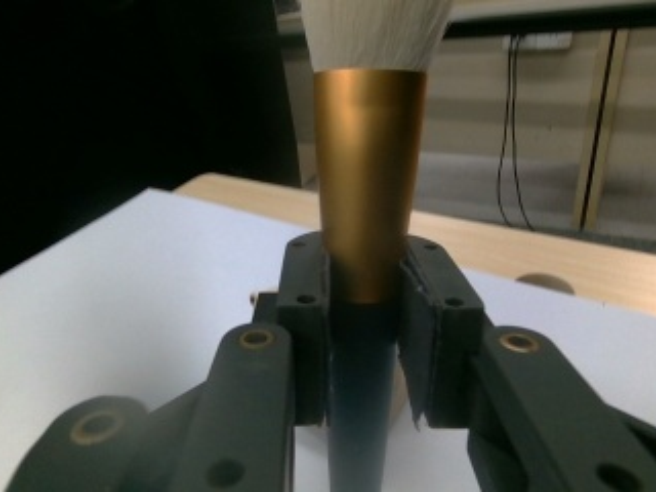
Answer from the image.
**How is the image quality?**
The image is somewhat soft and grainy, with dim indoor lighting.

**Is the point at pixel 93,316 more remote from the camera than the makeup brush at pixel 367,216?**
yep

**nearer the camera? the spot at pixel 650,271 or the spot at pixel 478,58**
the spot at pixel 650,271

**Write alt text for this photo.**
A dark robotic gripper holds a brush upright above a white surface.

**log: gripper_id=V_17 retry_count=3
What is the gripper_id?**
V_17

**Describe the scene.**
A dark two-fingered gripper is holding a brush with pale bristles, a gold-coloured collar and a dark handle. Below it is a white surface with a light wood edge. Behind are a beige panelled background with two hanging black cables and a large black area on the left.

